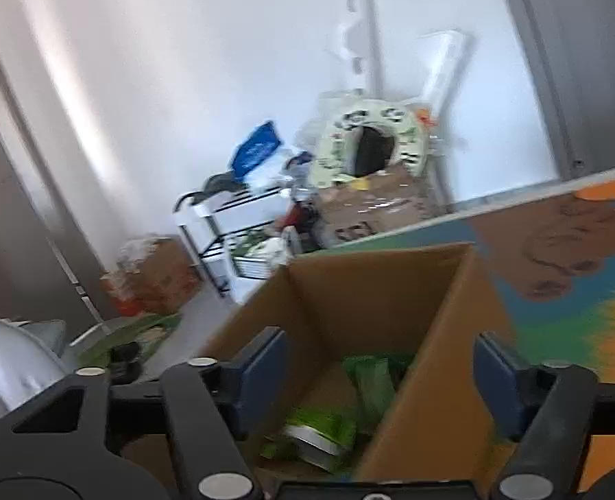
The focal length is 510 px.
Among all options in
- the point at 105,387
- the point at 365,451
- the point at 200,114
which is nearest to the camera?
the point at 105,387

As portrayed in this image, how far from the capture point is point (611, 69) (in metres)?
1.538

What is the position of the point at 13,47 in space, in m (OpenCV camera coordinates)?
(-1.641, -1.043, 2.294)

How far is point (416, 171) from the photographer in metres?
1.674

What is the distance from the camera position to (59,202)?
2.555 m

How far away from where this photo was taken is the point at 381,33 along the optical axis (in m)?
1.762

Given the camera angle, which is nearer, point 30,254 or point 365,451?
point 365,451

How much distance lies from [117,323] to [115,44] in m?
1.490

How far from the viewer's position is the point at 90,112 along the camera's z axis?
2410 millimetres

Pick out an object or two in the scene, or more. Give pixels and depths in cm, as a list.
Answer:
- packets [376,388]: 32.7 cm

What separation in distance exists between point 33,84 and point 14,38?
11.72 inches

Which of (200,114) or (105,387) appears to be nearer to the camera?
(105,387)

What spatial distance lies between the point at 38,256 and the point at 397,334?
2.721 metres

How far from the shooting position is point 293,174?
1.860 metres

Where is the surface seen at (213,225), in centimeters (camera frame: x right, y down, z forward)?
(-43.4, -10.7, 233.9)

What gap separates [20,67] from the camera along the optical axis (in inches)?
91.53

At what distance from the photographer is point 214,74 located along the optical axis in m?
2.076

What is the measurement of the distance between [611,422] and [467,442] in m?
0.169
